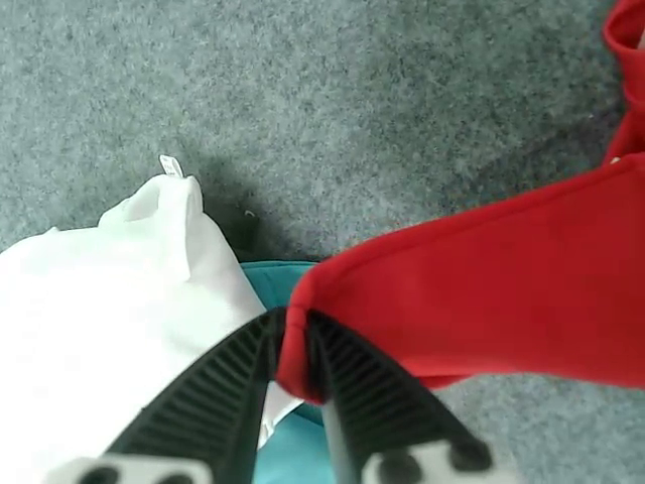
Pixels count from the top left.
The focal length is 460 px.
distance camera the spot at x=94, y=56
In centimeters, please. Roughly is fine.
21 centimeters.
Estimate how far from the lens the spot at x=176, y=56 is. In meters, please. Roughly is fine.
0.20 meters.
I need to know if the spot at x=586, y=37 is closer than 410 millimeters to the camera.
Yes.
